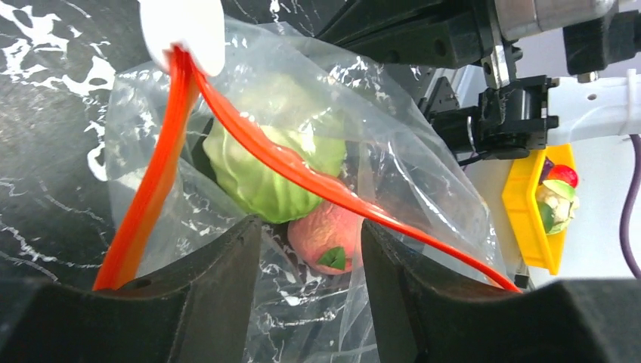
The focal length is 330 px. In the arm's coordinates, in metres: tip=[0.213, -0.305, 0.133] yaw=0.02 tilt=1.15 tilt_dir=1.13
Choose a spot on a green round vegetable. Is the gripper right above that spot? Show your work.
Green round vegetable: at (265, 194)
Spot straight below the gripper: (196, 218)
Error right in the picture ≈ 0.019 m
Error up in the picture ≈ 0.017 m
Picture right, in the arm's axes = (cos(yaw), sin(yaw)) = (cos(0.02), sin(0.02)) = (1.000, 0.020)
Picture up, in the arm's axes = (-sin(yaw), cos(yaw)) = (-0.020, 1.000)
Move = error right × picture right + error up × picture up = 0.019 × (1.000, 0.020) + 0.017 × (-0.020, 1.000) = (0.019, 0.017) m
Goal = tip + move = (0.213, -0.305) + (0.019, 0.017) = (0.232, -0.288) m
Length of the move = √(0.019² + 0.017²) = 0.025 m
Lined up (within 0.02 m)? 0.025 ≥ 0.02, so no
